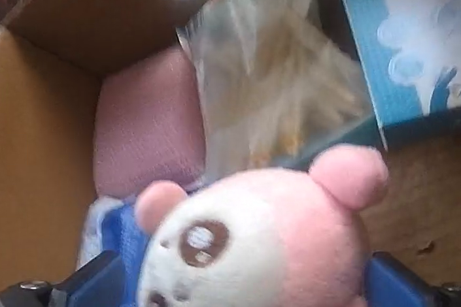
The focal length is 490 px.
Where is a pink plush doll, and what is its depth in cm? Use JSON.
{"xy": [252, 270], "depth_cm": 11.7}
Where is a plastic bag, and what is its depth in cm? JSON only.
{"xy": [277, 87], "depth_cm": 21.4}
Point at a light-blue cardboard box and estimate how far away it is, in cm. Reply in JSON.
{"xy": [448, 58], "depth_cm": 15.7}
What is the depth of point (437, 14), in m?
0.167
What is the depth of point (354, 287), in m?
0.117
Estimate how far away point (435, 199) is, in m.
0.169
